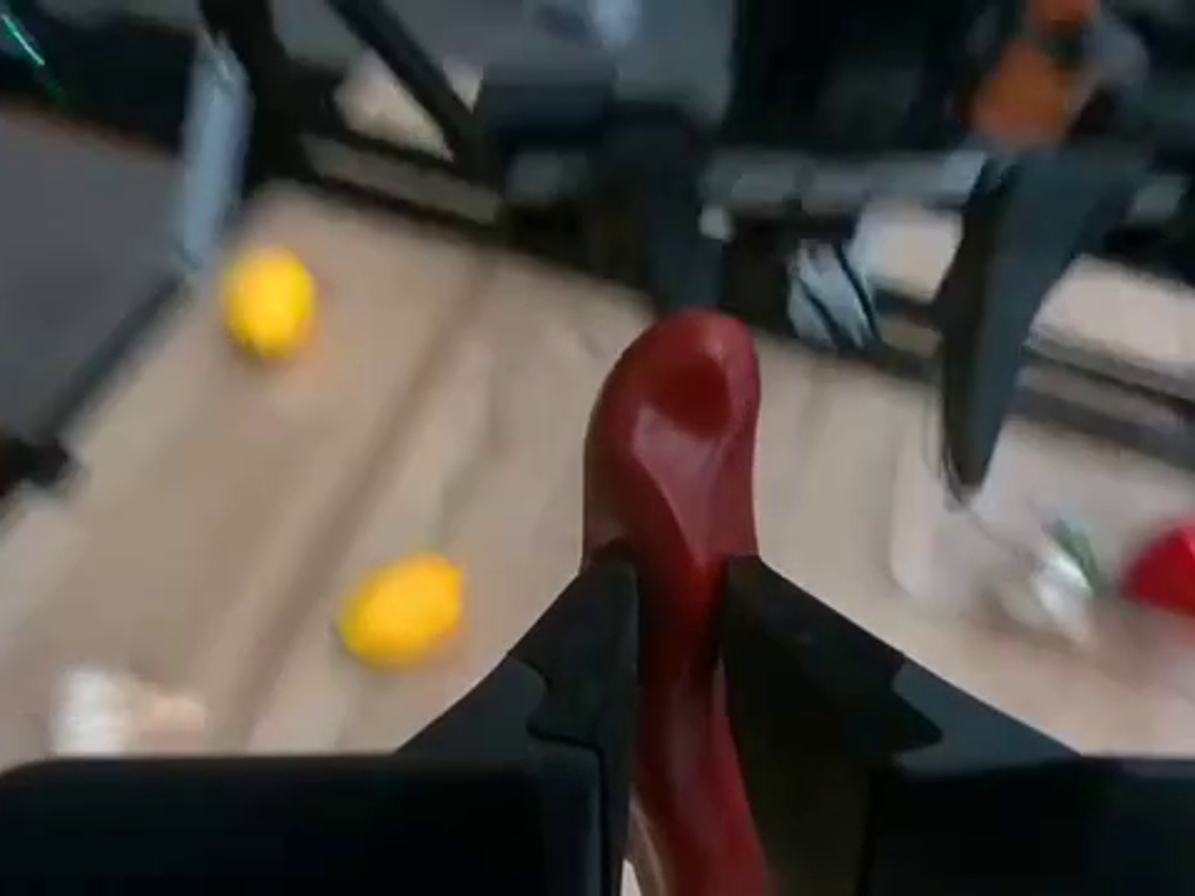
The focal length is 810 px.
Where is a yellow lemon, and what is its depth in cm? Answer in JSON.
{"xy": [407, 606], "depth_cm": 39.7}
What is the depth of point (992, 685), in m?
0.463
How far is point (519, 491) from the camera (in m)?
0.491
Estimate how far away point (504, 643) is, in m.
0.440
